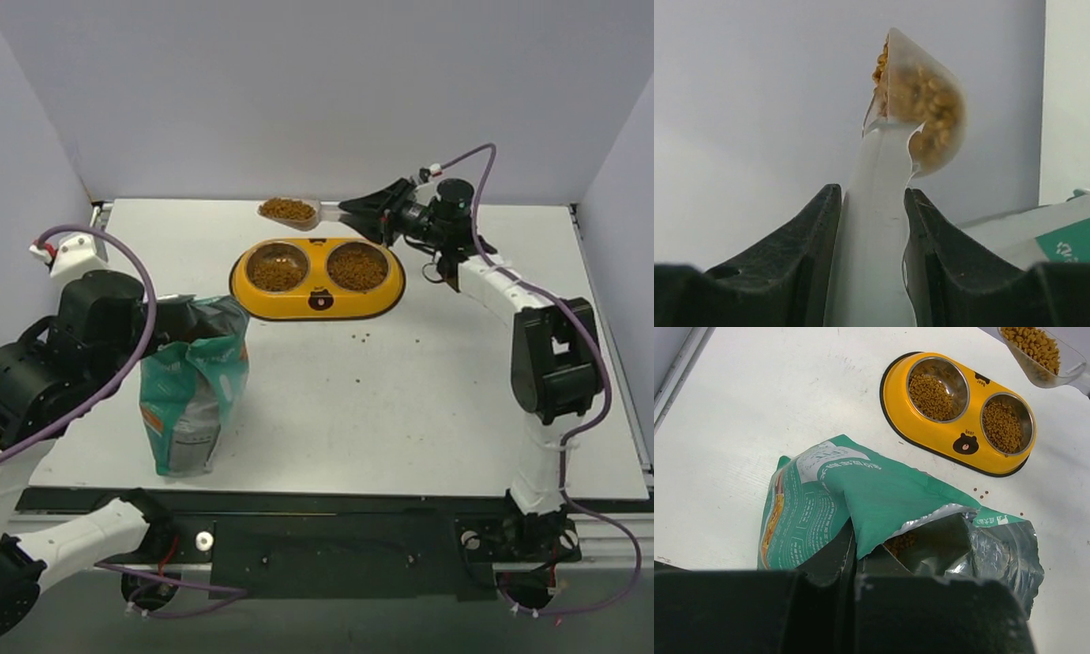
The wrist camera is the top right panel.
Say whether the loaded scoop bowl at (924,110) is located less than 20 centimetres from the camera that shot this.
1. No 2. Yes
2
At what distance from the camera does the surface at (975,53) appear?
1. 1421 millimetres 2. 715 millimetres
2
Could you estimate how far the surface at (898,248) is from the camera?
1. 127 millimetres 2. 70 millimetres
1
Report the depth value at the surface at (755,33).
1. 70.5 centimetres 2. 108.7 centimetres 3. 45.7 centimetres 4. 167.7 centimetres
1
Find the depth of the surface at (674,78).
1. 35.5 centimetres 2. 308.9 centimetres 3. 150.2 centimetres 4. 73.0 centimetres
4
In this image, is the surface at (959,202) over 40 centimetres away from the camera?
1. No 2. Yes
2
